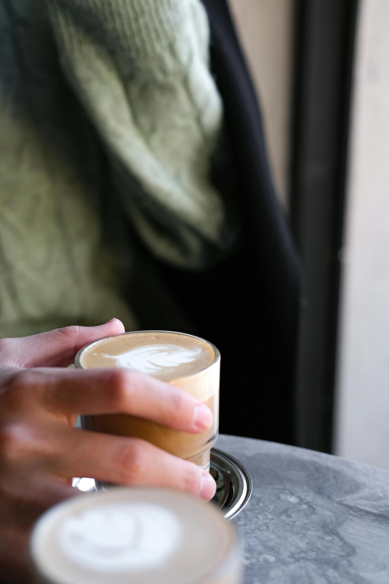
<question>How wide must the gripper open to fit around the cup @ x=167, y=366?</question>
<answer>8.5 centimetres</answer>
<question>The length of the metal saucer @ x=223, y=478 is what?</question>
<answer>11.4 centimetres</answer>
